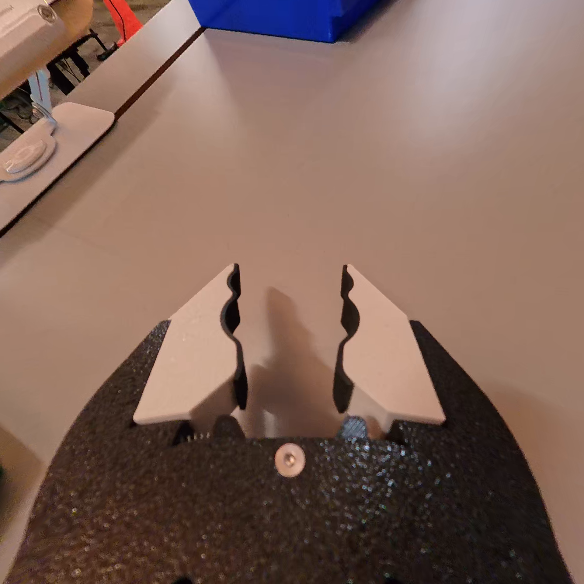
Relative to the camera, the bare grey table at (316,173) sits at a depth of 21.6 cm.
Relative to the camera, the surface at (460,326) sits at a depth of 14.2 cm.
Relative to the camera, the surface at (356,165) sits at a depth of 20.9 cm.
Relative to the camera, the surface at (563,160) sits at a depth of 16.9 cm.
